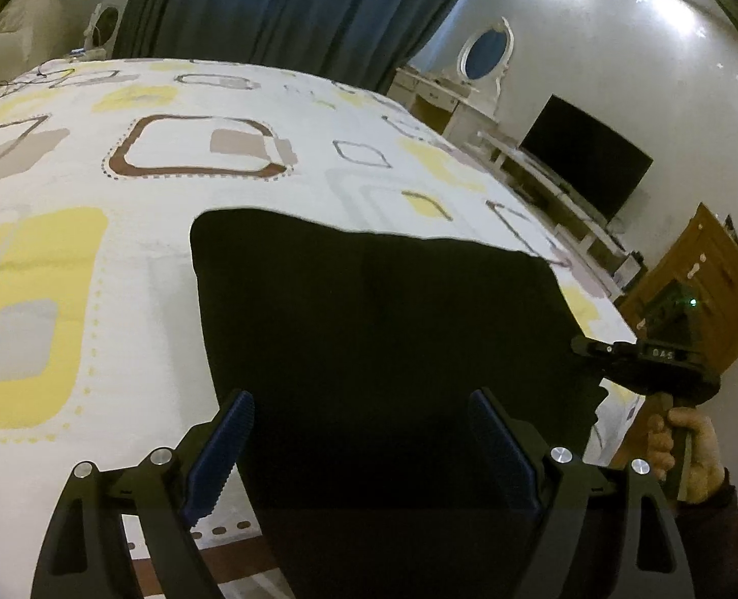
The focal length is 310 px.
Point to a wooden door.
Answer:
(704,273)

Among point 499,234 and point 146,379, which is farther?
point 499,234

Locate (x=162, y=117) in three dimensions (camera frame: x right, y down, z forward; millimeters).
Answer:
(-332, -301, 360)

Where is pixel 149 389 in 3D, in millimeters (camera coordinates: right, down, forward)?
(-116, 47, 130)

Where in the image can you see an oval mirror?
(486, 54)

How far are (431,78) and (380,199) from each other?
2844 mm

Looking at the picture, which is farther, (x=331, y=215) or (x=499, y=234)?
(x=499, y=234)

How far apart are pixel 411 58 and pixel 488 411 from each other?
343.5 centimetres

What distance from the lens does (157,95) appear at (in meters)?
0.43

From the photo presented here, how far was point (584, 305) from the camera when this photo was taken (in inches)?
20.39

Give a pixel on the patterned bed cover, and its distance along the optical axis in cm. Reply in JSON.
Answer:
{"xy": [120, 293], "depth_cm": 15.7}

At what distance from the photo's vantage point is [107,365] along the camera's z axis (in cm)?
12.5

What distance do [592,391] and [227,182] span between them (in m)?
0.43

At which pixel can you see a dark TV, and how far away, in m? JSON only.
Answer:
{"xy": [587, 167], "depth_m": 1.373}

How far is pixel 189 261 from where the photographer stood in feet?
0.66

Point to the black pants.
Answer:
(385,335)

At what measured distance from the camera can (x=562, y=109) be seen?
1442mm

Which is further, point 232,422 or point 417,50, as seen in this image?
point 417,50

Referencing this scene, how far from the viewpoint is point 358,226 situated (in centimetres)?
33.0

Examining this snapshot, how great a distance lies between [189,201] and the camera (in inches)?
9.72

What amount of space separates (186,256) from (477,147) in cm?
227.8

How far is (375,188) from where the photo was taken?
42.9cm
